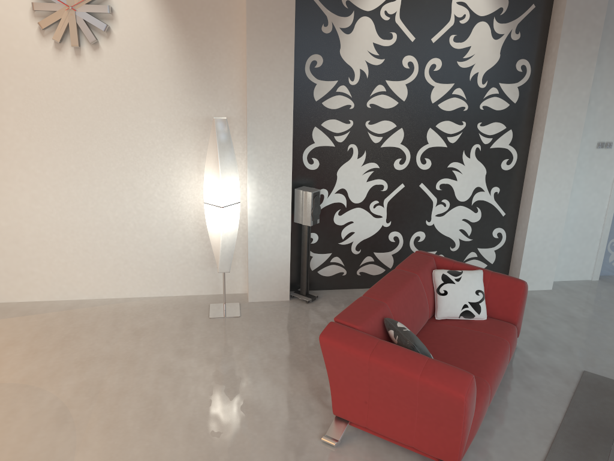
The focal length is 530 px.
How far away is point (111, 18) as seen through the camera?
4.36m

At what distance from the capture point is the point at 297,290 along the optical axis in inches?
211

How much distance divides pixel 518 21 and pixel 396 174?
69.5 inches

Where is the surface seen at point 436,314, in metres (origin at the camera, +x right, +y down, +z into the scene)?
(1.00, 0.65, 4.14)

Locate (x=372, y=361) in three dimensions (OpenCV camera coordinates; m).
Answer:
(0.38, 0.75, 3.07)

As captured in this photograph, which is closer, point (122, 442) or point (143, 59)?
point (122, 442)

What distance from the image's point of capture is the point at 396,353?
3069mm

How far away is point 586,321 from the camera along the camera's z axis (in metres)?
4.98

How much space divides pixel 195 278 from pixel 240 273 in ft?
1.43

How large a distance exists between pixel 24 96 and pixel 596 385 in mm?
5113

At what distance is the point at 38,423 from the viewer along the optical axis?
345 centimetres

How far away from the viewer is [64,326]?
182 inches

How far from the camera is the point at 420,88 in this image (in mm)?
4931

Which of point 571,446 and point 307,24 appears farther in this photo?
point 307,24

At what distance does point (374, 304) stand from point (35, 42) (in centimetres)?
344

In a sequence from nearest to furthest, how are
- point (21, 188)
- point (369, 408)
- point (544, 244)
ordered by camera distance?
1. point (369, 408)
2. point (21, 188)
3. point (544, 244)

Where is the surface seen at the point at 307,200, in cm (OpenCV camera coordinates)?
(1, -27, 486)

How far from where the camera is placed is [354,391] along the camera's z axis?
3255mm

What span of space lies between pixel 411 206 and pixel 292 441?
9.02 ft

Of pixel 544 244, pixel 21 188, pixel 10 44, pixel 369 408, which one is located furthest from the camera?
pixel 544 244

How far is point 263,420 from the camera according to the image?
3535 mm

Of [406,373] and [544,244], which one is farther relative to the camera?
[544,244]

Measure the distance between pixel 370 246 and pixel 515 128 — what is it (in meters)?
1.82
